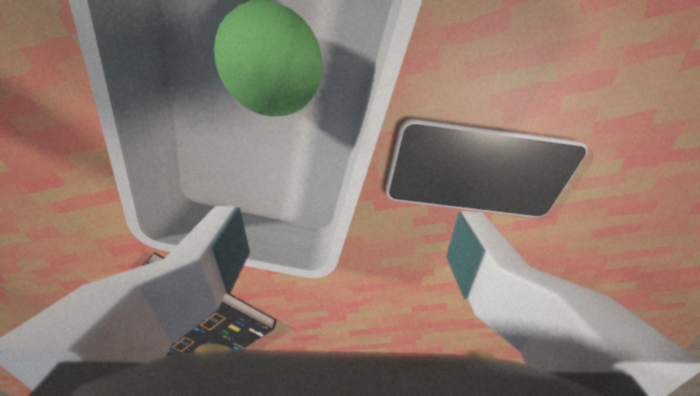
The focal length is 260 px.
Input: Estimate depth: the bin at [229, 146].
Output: Maybe 20 cm.
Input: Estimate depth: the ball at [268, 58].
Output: Maybe 12 cm.
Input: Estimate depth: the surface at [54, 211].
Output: Maybe 25 cm.
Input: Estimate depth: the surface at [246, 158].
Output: Maybe 21 cm.
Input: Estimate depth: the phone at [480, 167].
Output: Maybe 20 cm.
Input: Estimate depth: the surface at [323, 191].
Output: Maybe 22 cm.
